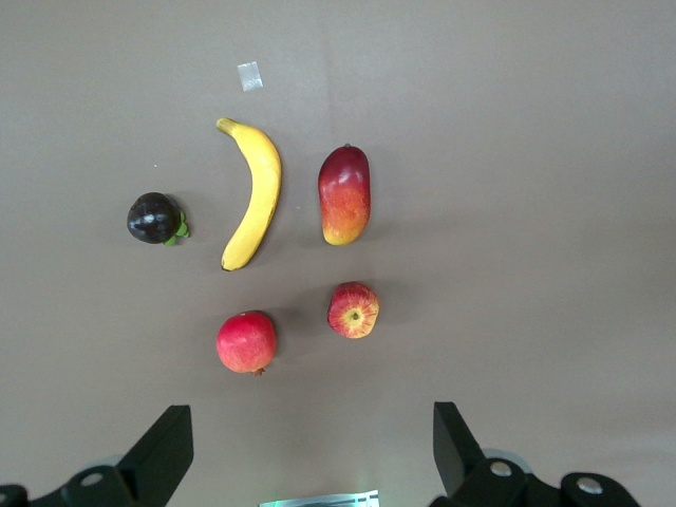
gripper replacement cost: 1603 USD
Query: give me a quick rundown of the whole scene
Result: A plain grey surface holds a handful of produce-like items, mostly red and yellow plus one dark purple one, spaced apart from each other. A small piece of shiny tape is stuck near the top. Two black gripper fingers come in from the bottom corners, with the edge of a shiny object between them.
Query: How far off is the spot at pixel (609, 161) from whoever took this picture?
Result: 536 mm
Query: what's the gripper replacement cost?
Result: 1603 USD
Query: Please report the distance between the lens and the apple @ (354, 308).
Result: 517 mm
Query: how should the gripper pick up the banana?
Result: Grip it gently across the middle so it doesn't bruise or slip.
Query: Which lies at the greater depth: the spot at pixel (463, 315) or the long yellow banana @ (254, 195)?
Result: The spot at pixel (463, 315)
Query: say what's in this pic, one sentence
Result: Several pieces of fruit and a round dark purple item with a green stem end sit spread out on a plain grey surface, with black gripper fingers at the bottom edge.
